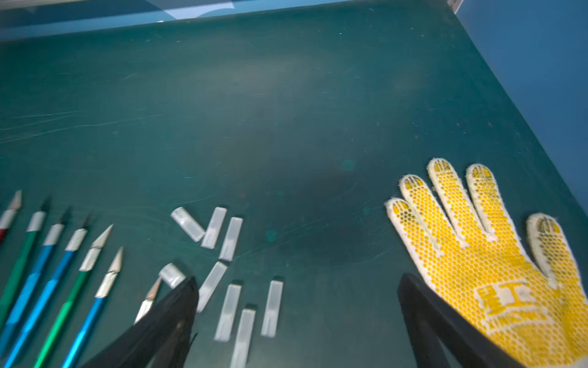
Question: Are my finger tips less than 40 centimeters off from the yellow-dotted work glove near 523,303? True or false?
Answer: true

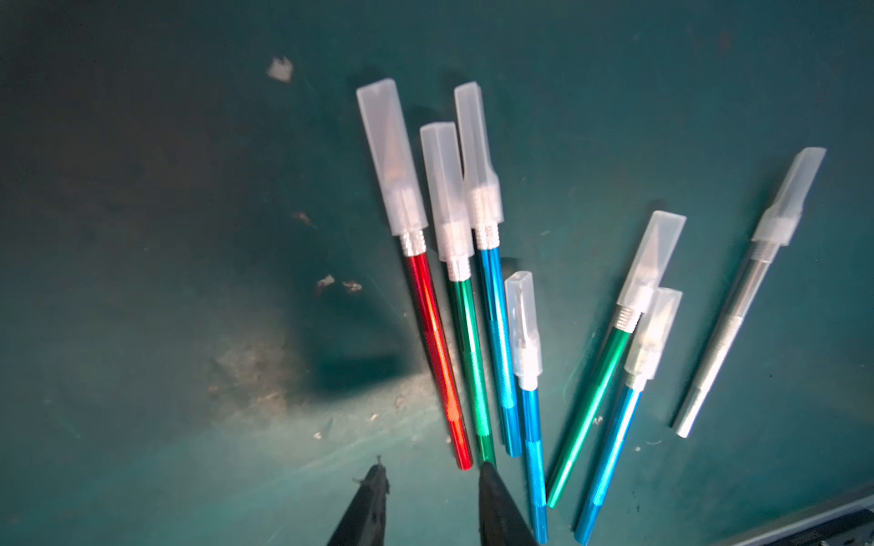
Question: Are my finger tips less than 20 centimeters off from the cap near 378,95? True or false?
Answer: true

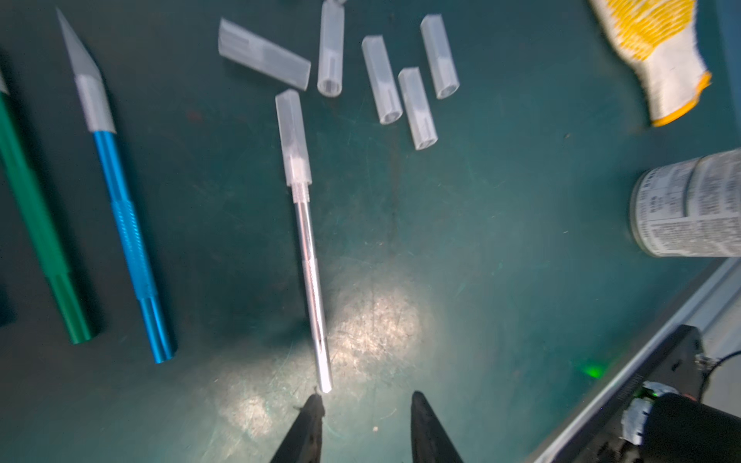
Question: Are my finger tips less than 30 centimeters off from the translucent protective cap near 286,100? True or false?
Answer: true

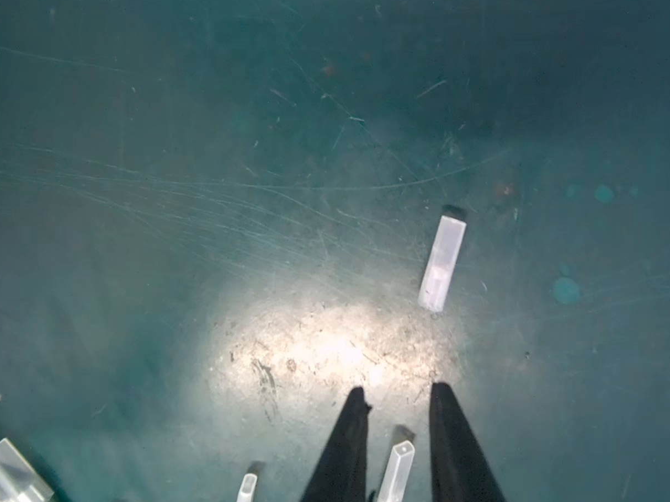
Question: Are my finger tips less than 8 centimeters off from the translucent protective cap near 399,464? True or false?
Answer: false

